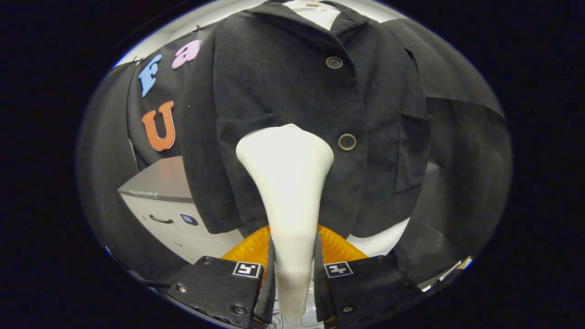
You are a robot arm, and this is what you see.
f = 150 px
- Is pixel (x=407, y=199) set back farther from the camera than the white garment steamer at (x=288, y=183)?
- Yes.
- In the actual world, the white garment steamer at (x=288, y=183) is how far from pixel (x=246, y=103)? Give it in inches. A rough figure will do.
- 5 inches.
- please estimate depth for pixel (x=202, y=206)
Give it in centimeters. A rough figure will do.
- 17 centimeters.
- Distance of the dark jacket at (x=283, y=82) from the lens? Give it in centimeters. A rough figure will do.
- 15 centimeters.
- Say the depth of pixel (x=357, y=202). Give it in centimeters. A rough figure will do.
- 19 centimeters.
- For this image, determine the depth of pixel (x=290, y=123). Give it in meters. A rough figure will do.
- 0.16 meters.
